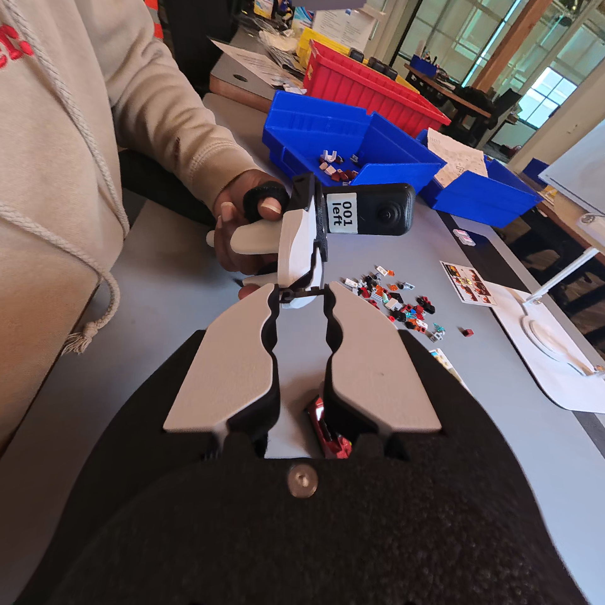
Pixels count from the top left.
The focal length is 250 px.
<question>Is distance camera to the spot at column 92, row 218 smaller than 30 cm?</question>
<answer>Yep</answer>
<question>What distance separates the spot at column 282, row 30 from the camera?</question>
<answer>108.5 cm</answer>
<question>Could you estimate how far the spot at column 488, row 270 is from the camera?</question>
<answer>50.9 cm</answer>
